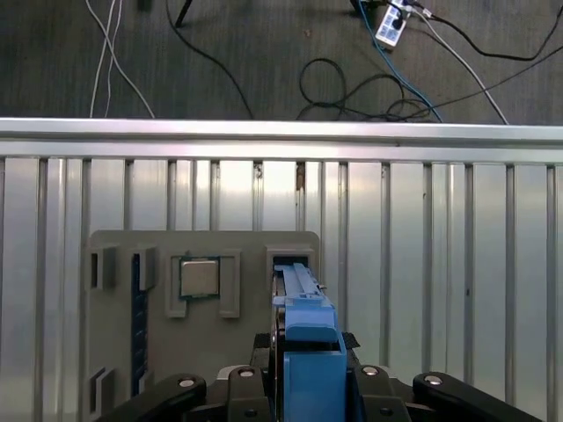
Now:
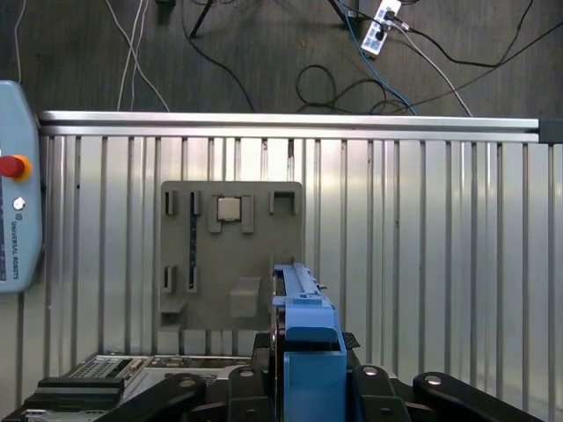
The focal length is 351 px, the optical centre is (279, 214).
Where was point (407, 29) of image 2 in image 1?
[429, 16]
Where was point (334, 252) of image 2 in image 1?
[371, 344]
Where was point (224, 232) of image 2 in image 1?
[192, 315]
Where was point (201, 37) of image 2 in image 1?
[188, 25]
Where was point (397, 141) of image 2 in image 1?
[470, 163]
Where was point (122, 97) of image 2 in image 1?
[96, 95]
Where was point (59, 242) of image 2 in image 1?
out of view
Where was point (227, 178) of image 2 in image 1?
[199, 225]
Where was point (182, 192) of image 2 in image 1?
[125, 248]
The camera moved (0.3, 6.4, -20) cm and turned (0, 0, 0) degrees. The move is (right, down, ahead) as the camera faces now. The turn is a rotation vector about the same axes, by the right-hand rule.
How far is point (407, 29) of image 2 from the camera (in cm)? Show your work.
Match in image 1: (429, 16)
Lens distortion: small
With the camera's turn undone = (429, 16) rotated by (0, 0, 0) degrees = (429, 16)
Shift in x = 429 - 407 = 22 px
Pixels from centre = 429 - 279 = 150 px
Depth = (focal length * move right - pixels from centre * move ahead) / shift = (351 * 0.3 - 150 * (-20)) / 22 = (105.3 - (-3000)) / 22 = 3105.3 / 22 = 141.2 cm
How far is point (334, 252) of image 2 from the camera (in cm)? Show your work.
Match in image 1: (371, 344)
Lens distortion: small
With the camera's turn undone = (371, 344) rotated by (0, 0, 0) degrees = (371, 344)
Shift in y = 344 - 252 = 92 px
Pixels from centre = 344 - 214 = 130 px
Depth = (focal length * move down - pixels from centre * move ahead) / shift = (351 * 6.4 - 130 * (-20)) / 92 = (2246.4 - (-2600)) / 92 = 4846.4 / 92 = 52.7 cm
